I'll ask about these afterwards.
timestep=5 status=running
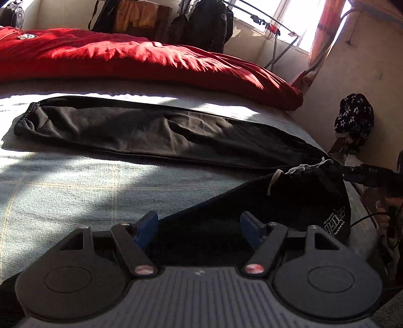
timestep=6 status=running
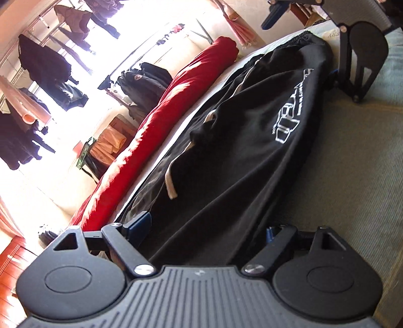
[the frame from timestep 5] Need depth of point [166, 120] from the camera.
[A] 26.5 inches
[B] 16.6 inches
[B] 16.6 inches
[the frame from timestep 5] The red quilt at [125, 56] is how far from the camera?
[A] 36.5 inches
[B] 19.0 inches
[B] 19.0 inches
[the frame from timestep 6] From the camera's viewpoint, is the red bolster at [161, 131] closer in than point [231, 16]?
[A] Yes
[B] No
[A] Yes
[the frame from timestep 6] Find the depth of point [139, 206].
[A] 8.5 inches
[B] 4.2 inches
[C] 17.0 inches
[C] 17.0 inches
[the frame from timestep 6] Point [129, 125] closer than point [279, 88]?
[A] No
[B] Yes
[A] No
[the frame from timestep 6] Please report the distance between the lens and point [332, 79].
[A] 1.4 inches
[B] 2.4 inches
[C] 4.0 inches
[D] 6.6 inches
[D] 6.6 inches
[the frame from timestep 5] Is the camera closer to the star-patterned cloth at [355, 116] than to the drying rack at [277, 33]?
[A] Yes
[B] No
[A] Yes
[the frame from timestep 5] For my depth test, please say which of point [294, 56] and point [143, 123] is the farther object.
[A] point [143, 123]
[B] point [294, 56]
[B] point [294, 56]
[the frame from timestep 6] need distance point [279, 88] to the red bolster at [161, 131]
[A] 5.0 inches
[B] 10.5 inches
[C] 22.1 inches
[C] 22.1 inches
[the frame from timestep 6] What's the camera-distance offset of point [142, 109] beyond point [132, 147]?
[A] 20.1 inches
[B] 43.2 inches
[B] 43.2 inches
